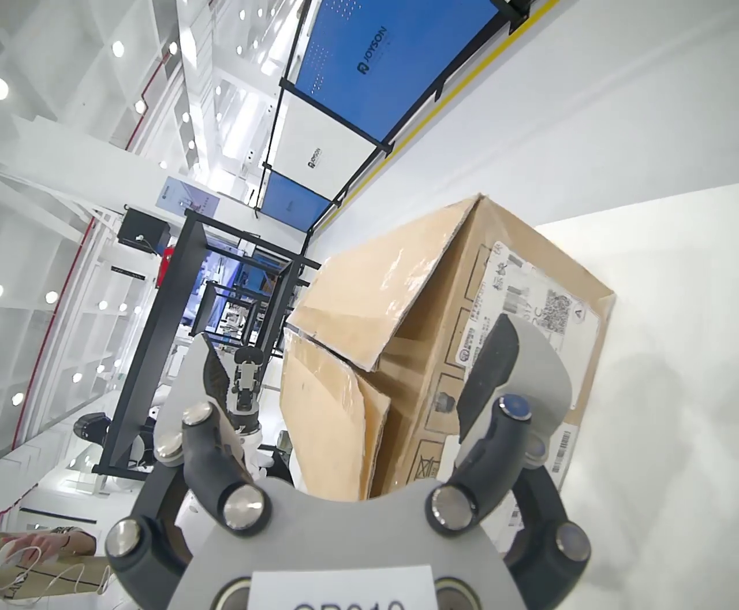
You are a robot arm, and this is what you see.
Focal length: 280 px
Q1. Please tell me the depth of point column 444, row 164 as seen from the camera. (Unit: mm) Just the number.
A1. 1752

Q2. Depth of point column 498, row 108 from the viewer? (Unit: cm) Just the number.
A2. 141.7

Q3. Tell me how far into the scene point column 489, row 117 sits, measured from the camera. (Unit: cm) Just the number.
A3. 147.0

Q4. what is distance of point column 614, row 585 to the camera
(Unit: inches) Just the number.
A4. 6.5

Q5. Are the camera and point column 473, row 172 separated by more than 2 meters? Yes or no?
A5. No

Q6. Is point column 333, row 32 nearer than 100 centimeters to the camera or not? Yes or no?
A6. No

